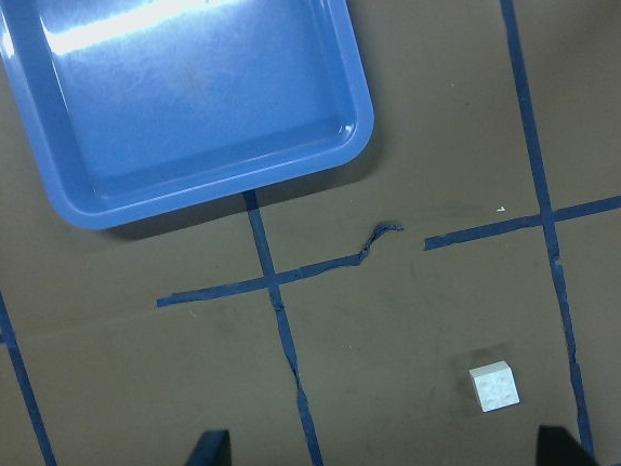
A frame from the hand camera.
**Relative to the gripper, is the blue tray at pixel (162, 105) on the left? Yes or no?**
Yes

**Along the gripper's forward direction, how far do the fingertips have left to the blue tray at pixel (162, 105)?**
27cm

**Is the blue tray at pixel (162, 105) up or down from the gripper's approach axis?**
Up

